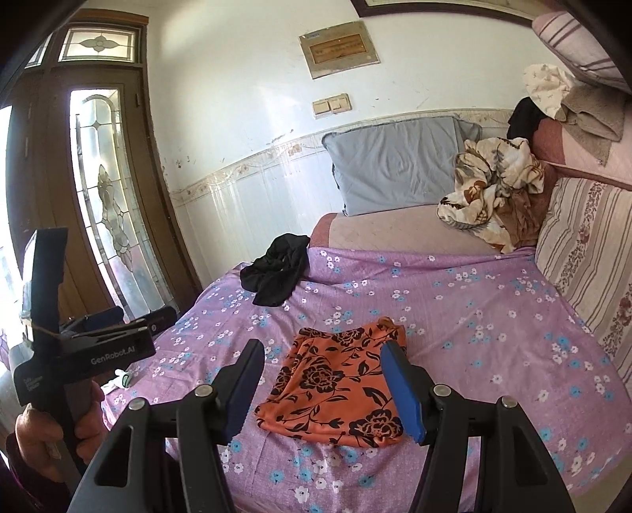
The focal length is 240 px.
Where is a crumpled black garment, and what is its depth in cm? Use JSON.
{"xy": [277, 272], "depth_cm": 88.5}
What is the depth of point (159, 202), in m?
1.144
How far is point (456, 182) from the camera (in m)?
0.754
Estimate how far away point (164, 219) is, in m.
1.184
